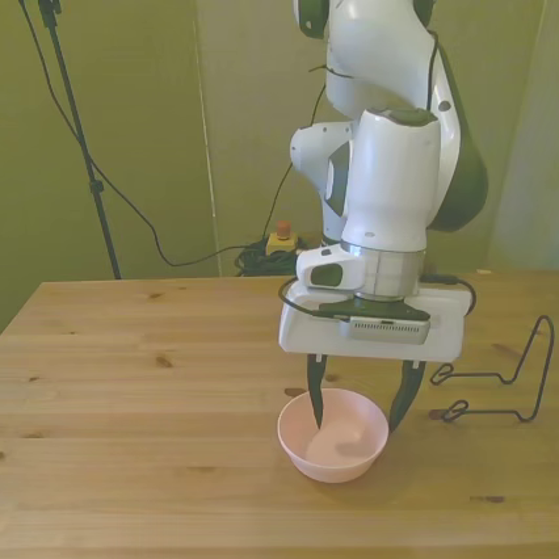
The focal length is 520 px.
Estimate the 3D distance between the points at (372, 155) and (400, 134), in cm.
3.0
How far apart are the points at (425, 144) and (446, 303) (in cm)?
16.4
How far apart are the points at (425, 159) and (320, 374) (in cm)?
24.8
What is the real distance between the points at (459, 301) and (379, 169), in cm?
16.7
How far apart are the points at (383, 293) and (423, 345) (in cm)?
8.8
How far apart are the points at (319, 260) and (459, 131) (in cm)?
23.4
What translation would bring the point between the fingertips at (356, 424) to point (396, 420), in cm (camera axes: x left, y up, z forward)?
-4.4, 0.8, -1.5
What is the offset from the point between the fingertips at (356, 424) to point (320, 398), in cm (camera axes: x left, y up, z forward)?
4.4, 3.5, -2.4
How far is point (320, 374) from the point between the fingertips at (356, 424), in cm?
8.4
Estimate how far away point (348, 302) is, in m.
0.537
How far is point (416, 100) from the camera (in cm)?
65.0
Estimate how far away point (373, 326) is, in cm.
54.9
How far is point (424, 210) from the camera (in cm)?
49.2
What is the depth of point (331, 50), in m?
0.672
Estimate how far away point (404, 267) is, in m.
0.503
